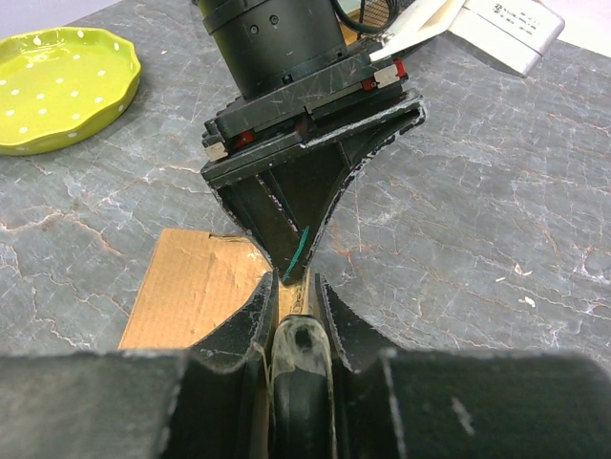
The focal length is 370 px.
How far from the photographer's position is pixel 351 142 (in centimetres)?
16.2

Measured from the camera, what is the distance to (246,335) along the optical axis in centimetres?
9.1

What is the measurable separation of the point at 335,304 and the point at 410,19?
0.415ft

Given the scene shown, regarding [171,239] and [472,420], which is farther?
[171,239]

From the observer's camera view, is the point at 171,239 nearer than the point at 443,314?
Yes

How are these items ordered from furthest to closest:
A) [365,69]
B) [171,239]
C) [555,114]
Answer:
[555,114], [171,239], [365,69]

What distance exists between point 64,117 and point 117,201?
0.409 ft

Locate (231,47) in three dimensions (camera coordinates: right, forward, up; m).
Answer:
(-0.032, 0.163, 0.080)

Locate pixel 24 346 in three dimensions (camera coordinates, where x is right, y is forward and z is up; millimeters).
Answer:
(-186, 246, -77)

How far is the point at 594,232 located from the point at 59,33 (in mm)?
573

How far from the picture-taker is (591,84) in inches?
15.60

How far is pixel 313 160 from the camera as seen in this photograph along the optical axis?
0.562 ft

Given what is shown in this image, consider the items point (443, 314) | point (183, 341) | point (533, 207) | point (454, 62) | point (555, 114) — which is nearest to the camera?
point (183, 341)

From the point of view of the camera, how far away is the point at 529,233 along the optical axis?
0.29 metres

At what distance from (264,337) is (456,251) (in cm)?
22.5

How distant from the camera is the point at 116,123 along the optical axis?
1.207ft

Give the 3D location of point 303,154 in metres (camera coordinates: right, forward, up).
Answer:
(0.000, 0.157, 0.032)

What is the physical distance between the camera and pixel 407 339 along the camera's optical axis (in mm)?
246

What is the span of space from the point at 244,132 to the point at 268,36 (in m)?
0.04

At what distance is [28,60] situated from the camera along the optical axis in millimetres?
414

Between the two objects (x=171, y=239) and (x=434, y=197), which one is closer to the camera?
(x=171, y=239)

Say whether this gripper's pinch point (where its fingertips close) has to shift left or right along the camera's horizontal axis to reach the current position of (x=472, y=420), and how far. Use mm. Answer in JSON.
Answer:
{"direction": "right", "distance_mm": 16}

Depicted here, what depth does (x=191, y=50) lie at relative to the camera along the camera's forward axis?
440mm

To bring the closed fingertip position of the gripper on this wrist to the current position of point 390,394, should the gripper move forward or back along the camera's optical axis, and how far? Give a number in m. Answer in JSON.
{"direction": "back", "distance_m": 0.105}

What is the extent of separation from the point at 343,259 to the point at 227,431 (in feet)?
0.73

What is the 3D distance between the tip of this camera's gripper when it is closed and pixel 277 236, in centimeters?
5.0

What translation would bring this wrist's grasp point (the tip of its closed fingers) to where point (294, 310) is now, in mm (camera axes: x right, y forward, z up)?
(-3, 56, -23)
